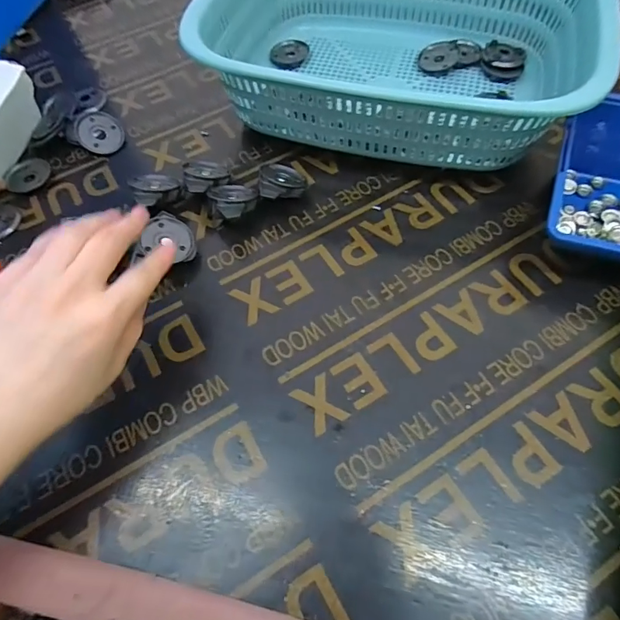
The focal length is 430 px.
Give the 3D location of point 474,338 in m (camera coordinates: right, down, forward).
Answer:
(0.120, 0.021, 0.315)

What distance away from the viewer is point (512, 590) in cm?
24.0

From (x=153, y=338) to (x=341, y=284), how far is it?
0.495 feet

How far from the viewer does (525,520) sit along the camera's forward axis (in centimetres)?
25.5

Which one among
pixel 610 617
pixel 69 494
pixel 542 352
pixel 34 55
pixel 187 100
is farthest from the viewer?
pixel 34 55

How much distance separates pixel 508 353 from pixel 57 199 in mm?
412

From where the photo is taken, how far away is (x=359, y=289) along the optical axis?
0.340 m

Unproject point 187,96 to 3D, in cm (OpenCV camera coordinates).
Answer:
(-13.3, -23.3, 46.9)

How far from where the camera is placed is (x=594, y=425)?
281 mm

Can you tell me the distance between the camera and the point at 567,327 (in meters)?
0.316

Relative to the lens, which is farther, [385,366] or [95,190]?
[95,190]

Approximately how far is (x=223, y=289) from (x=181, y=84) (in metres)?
0.275

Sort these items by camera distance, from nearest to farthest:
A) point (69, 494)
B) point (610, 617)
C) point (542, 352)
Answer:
point (610, 617) → point (69, 494) → point (542, 352)

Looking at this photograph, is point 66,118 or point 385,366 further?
point 66,118

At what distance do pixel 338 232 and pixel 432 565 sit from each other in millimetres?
250

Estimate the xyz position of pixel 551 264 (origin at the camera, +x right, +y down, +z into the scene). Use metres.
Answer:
(0.193, -0.037, 0.343)

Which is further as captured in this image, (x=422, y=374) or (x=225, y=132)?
(x=225, y=132)

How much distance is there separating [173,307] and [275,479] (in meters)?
0.152

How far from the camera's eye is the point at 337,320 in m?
0.327

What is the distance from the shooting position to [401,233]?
0.365 meters

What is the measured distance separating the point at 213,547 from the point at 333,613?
0.255 ft

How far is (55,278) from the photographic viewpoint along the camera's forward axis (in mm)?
227

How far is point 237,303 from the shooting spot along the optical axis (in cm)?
34.1
